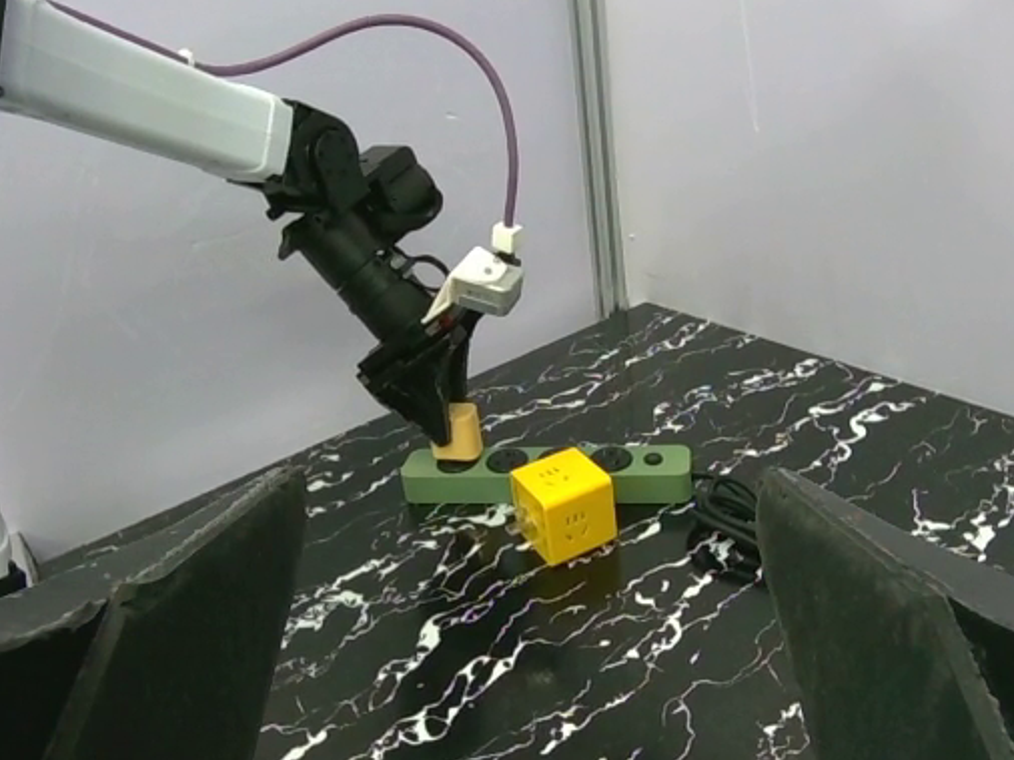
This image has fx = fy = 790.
The green power strip at pixel (x=652, y=474) and the yellow cube adapter at pixel (x=562, y=494) sit about 9.8 cm from each other.
The real-world width of the yellow cube adapter at pixel (x=562, y=494) is close to 7.6 cm.
